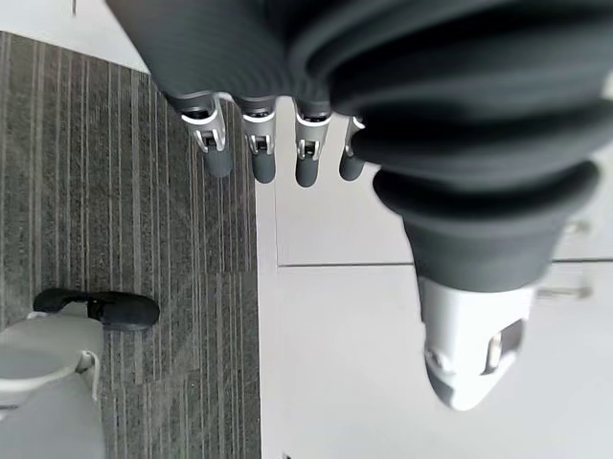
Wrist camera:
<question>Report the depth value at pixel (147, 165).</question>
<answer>59.4 cm or so.</answer>
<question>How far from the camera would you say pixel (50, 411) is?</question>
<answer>Close to 21.2 cm.</answer>
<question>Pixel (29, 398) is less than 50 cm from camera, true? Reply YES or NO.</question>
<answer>YES</answer>
